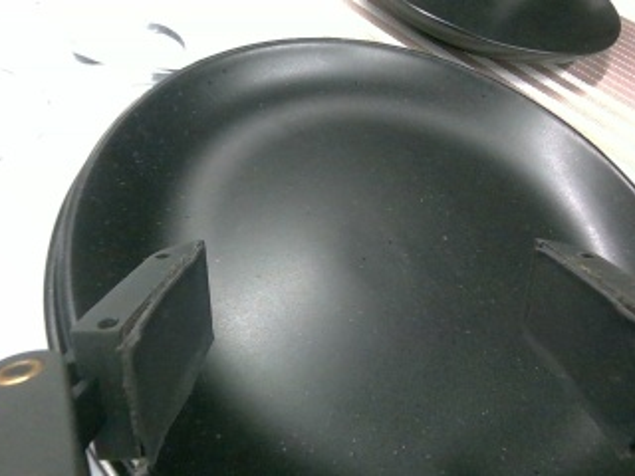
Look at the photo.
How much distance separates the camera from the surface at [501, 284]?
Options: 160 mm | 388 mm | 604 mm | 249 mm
160 mm
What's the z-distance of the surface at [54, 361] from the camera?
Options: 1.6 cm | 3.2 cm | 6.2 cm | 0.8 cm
6.2 cm
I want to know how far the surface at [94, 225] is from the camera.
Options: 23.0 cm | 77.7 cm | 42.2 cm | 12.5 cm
12.5 cm
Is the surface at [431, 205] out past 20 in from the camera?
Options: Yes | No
No
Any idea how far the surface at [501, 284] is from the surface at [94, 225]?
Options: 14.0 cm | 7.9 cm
14.0 cm
